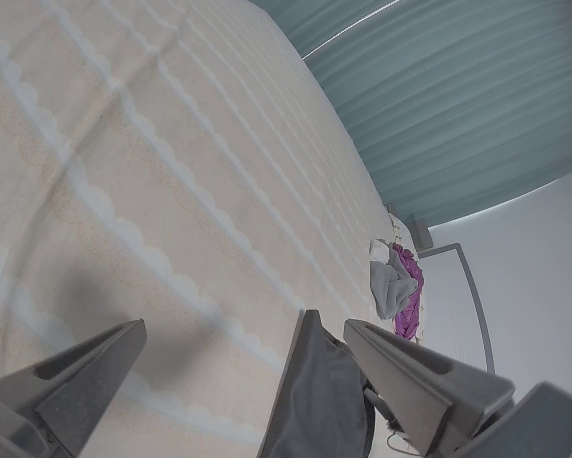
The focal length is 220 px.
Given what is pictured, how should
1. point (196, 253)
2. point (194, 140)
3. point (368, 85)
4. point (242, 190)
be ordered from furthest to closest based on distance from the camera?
1. point (368, 85)
2. point (242, 190)
3. point (194, 140)
4. point (196, 253)

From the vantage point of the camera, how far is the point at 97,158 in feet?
0.360

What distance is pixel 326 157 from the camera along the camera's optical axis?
580mm

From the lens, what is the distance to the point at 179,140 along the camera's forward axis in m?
0.179

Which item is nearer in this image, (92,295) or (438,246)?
(92,295)

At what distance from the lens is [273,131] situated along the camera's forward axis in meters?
0.354

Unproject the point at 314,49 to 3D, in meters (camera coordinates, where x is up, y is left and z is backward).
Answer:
(1.161, -0.234, -1.178)

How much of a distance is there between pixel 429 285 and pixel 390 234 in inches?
23.39

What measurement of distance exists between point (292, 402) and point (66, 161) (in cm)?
28.6

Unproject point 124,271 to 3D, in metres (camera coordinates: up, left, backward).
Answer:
(-0.028, 0.101, -0.112)

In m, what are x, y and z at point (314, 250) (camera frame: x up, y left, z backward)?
(-0.033, -0.045, -0.344)

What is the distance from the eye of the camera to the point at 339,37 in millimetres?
1093

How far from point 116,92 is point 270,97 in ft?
1.079

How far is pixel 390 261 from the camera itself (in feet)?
2.304

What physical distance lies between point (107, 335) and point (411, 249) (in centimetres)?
151.7

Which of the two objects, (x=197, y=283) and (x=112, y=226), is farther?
(x=197, y=283)

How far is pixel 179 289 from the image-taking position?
0.469 feet

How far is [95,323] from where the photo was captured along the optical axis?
0.088 meters

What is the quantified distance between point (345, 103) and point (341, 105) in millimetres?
29

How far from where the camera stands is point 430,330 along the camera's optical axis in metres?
1.191

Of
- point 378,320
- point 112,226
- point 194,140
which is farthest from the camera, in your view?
point 378,320

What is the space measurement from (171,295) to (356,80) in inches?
63.90

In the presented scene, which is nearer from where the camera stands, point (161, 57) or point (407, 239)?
point (161, 57)
